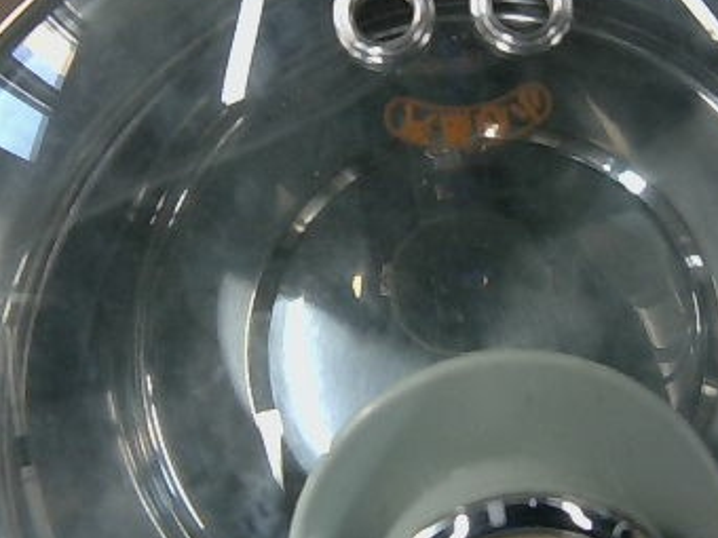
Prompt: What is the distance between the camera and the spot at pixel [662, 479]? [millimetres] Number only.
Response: 148

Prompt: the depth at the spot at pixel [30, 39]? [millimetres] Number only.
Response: 186

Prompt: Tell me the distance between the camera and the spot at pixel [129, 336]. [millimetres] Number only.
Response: 276

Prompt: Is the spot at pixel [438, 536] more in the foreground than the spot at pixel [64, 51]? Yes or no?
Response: Yes

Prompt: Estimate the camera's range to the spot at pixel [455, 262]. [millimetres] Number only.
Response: 286

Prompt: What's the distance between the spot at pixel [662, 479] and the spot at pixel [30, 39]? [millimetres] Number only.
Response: 137

